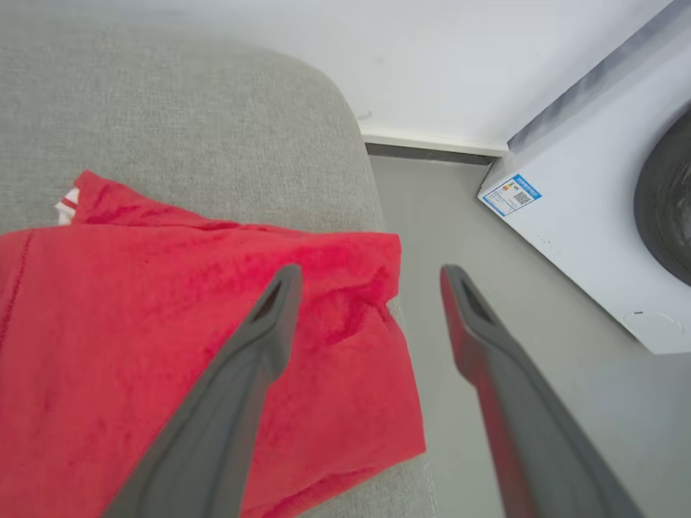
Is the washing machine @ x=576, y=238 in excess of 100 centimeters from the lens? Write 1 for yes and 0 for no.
0
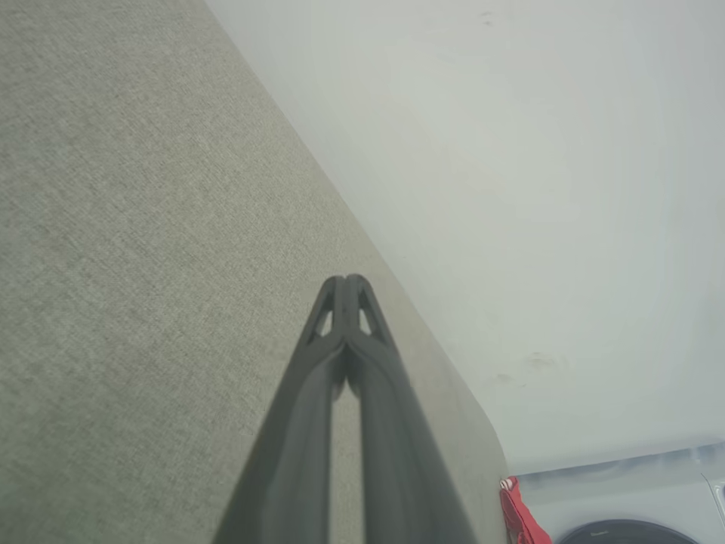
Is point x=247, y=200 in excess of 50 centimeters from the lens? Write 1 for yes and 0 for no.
0
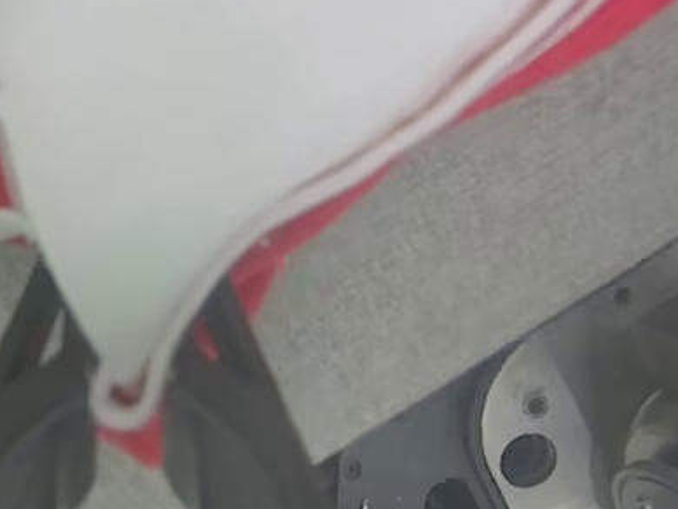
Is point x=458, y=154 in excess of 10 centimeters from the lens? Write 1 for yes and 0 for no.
1
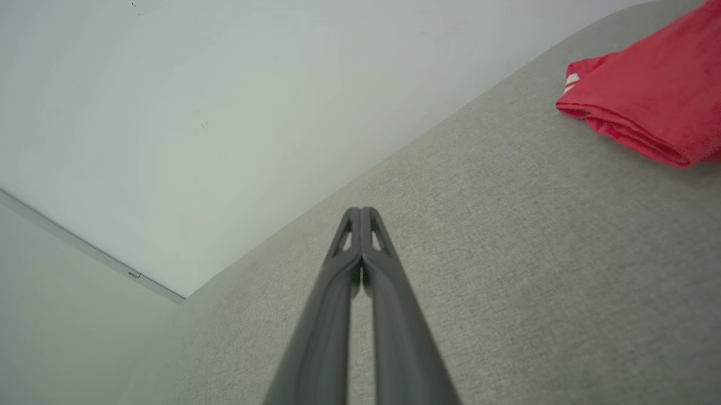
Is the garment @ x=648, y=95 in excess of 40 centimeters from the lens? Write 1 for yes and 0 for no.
0
